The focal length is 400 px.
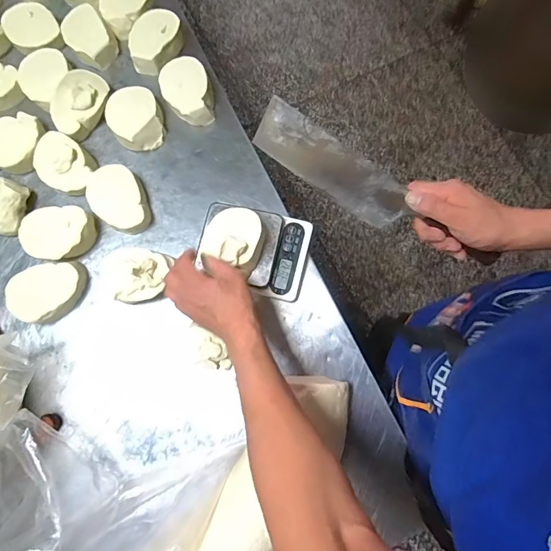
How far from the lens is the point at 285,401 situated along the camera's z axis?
0.416 metres

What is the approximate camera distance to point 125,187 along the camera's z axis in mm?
657

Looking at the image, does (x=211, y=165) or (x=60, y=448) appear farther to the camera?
(x=211, y=165)

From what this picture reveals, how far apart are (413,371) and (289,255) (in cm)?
25.1

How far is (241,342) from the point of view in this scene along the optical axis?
46.3 centimetres

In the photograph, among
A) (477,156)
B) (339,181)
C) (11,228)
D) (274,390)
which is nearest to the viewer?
(274,390)

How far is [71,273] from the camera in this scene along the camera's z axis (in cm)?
64.5

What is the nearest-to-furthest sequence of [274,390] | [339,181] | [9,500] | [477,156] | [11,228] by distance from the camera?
[274,390] < [339,181] < [9,500] < [11,228] < [477,156]

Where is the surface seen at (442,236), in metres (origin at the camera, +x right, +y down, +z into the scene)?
(0.198, -0.048, 0.485)

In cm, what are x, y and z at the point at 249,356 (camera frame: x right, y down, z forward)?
(-2.9, 8.9, 44.9)

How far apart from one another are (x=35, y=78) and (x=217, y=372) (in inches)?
25.24

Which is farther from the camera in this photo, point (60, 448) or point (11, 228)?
point (11, 228)

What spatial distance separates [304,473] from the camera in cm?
35.8

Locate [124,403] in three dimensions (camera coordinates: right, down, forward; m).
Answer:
(-0.241, 0.203, 0.649)

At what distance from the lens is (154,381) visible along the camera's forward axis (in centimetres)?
66.8

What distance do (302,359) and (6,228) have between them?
0.543m

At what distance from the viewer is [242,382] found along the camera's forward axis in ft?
1.441

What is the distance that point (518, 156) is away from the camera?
1.653m

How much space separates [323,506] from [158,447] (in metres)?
0.367

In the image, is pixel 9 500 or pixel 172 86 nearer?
pixel 9 500

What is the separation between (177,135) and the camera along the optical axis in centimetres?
73.2

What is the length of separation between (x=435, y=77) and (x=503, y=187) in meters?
0.572

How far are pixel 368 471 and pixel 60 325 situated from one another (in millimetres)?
550
